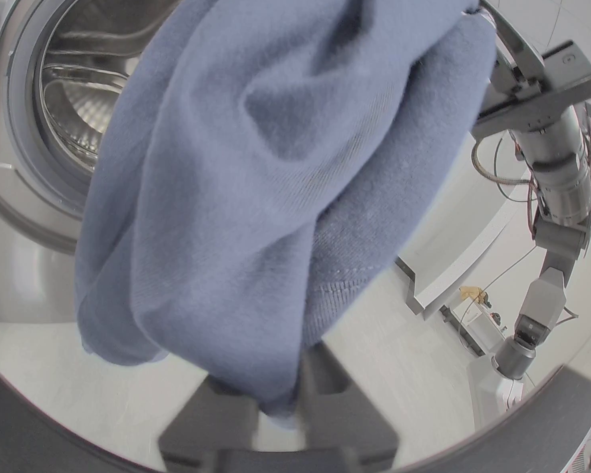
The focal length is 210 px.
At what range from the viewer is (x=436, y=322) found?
1.831 m

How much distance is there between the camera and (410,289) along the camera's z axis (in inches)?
75.83

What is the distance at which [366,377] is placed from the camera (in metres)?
0.733

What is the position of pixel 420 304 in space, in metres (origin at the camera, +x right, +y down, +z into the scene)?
(1.029, 0.582, 1.574)

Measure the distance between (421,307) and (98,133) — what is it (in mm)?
2101

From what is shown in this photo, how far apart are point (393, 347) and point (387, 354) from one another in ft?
0.394

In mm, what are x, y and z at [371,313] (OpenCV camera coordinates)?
(447, 453, 1170)

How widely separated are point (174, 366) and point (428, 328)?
191.1 centimetres

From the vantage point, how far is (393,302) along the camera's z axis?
1.508m

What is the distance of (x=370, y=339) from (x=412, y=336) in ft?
1.866

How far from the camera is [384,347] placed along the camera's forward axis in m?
0.979

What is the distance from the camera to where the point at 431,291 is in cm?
151.5

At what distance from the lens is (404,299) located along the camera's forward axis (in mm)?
1716

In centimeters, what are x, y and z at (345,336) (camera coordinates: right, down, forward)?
(21.5, 43.1, 85.3)

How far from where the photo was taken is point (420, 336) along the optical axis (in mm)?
1345

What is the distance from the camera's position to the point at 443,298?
1524 mm

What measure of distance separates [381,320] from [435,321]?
1.174m
